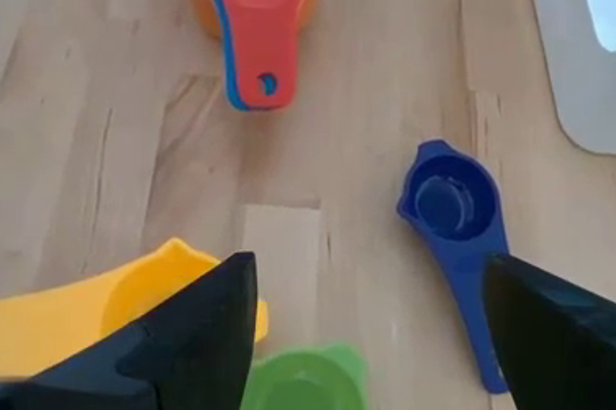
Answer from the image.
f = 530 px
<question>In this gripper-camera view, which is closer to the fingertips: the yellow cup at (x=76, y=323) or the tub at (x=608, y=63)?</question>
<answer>yellow cup</answer>
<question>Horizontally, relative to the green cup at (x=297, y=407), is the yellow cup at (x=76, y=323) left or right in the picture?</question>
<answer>left</answer>
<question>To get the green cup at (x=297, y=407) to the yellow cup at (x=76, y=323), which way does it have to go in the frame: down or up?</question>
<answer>up</answer>
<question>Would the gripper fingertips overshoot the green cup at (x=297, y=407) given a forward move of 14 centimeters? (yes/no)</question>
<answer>yes</answer>
